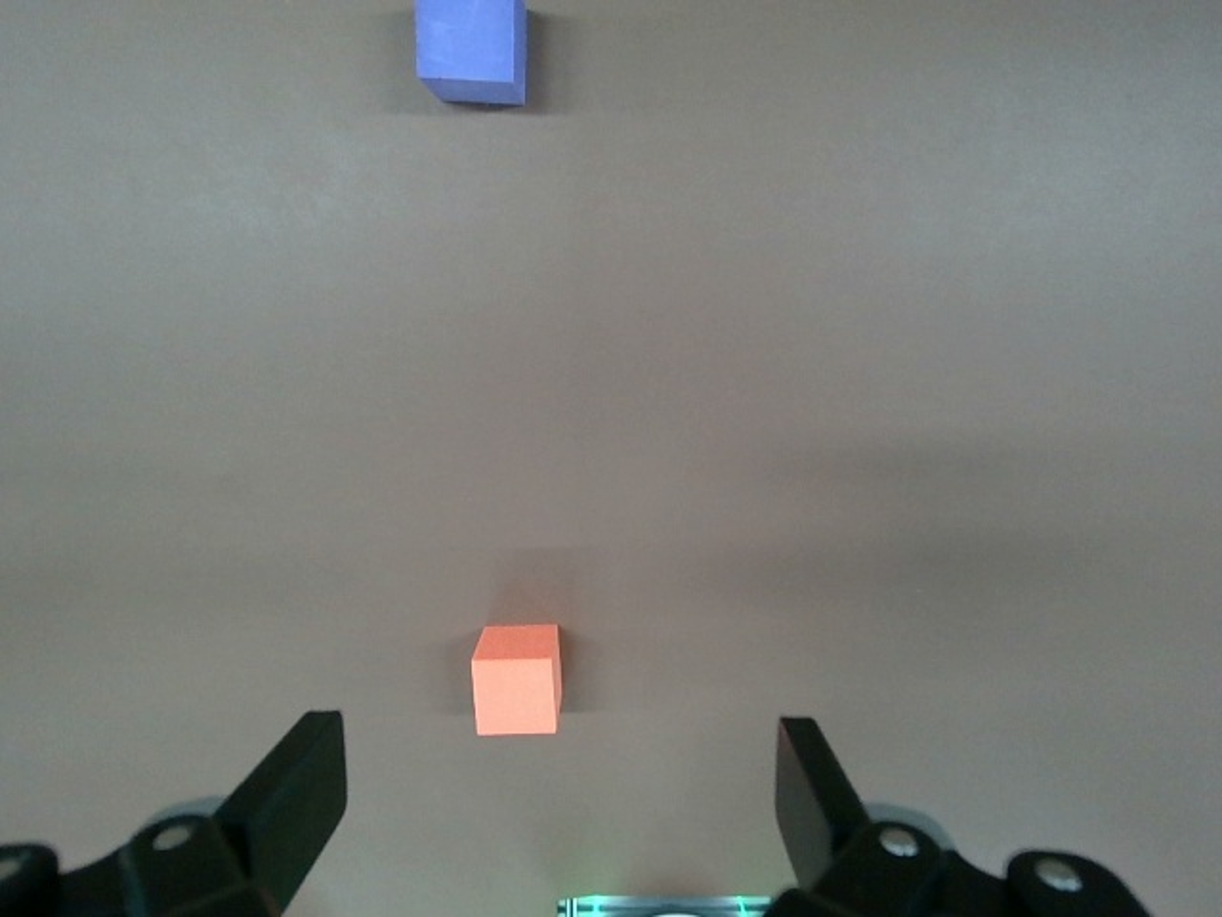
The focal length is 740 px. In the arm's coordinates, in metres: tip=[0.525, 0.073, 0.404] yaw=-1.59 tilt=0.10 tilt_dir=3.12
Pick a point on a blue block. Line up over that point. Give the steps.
Blue block: pixel (468, 39)
Going straight down, the gripper lands at: (596, 425)
Gap right in the image ≈ -0.073 m
Gap up in the image ≈ 0.248 m
Image right, in the arm's axes = (cos(yaw), sin(yaw)) = (cos(-1.59), sin(-1.59)) = (-0.019, -1.000)
Image up, in the arm's axes = (-sin(yaw), cos(yaw)) = (1.000, -0.019)
Move = gap right × image right + gap up × image up = -0.073 × (-0.019, -1.000) + 0.248 × (1.000, -0.019) = (0.249, 0.068) m
New position = tip + move = (0.525, 0.073) + (0.249, 0.068) = (0.774, 0.141) m
Distance to move = √(0.249² + 0.068²) = 0.258 m
Already lined up (within 0.02 m)? 0.258 ≥ 0.02, so no
